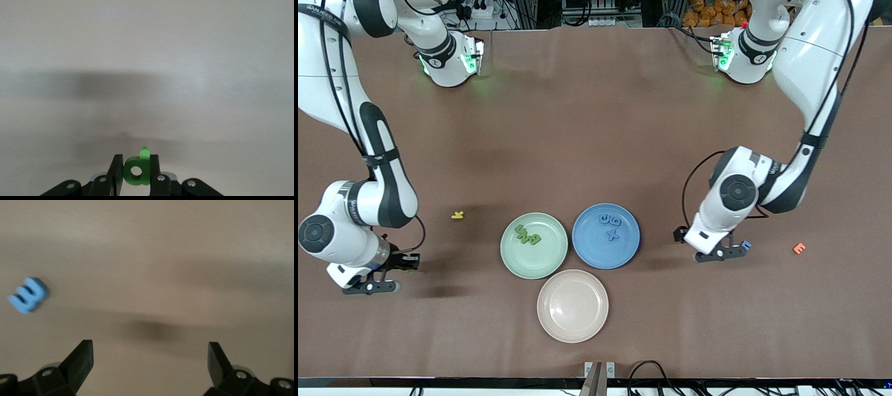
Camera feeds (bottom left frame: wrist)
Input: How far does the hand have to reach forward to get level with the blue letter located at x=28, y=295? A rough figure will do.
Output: Roughly 5 cm.
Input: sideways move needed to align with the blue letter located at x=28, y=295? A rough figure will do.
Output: 13 cm left.
